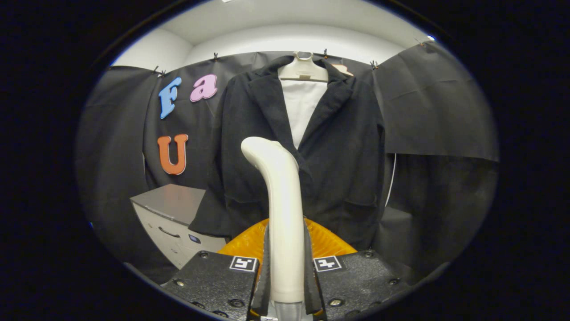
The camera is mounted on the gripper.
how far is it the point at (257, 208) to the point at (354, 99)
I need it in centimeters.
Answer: 36.1cm
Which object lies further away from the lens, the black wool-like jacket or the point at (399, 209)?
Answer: the point at (399, 209)
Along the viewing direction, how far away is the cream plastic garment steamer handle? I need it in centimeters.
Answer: 10.8cm
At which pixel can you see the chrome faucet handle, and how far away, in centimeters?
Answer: can't see any chrome faucet handle
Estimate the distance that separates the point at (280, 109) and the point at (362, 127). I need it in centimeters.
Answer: 19.0cm
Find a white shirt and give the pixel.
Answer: (303, 107)
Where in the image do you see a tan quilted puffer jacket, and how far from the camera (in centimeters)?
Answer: can't see any tan quilted puffer jacket
